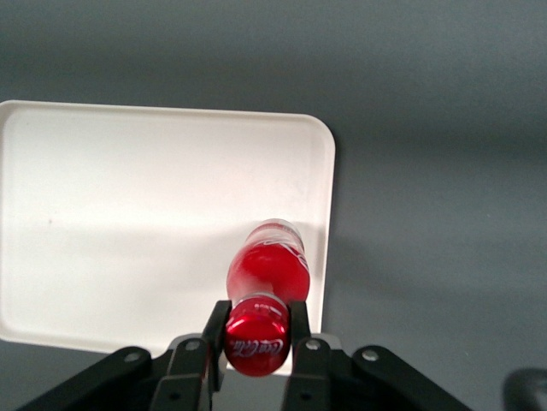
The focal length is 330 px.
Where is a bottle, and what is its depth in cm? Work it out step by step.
Pixel: (268, 273)
Edges: (228, 296), (304, 299)
Span in pixels = sqrt((304 - 228)^2 + (299 - 296)^2) = 76 px
Actual span: about 4.1 cm
Distance from the camera = focal length * actual span / span in pixels = 330 * 4.1 / 76 = 17.8 cm
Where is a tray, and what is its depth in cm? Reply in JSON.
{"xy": [132, 205], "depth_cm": 35.4}
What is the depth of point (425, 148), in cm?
32.8
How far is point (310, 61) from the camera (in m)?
0.33
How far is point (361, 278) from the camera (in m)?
0.34
